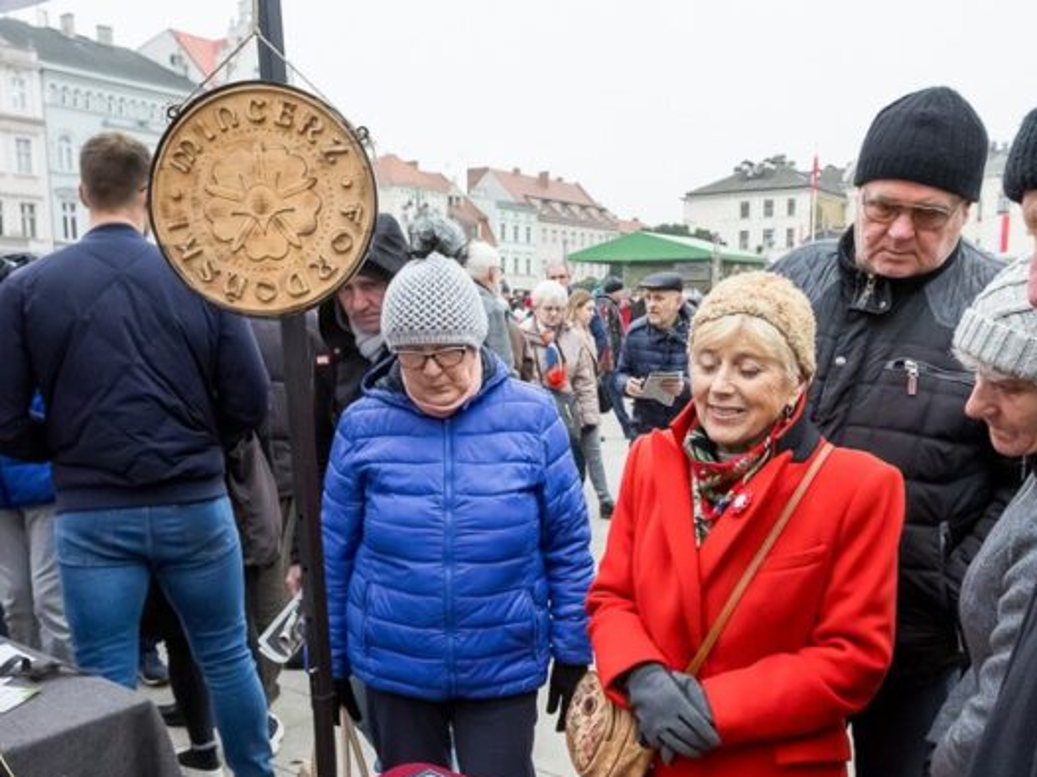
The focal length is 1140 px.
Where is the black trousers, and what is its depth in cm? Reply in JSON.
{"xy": [458, 734], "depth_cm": 211.8}
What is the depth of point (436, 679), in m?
2.037
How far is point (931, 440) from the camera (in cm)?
188.0
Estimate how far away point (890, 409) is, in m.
1.920
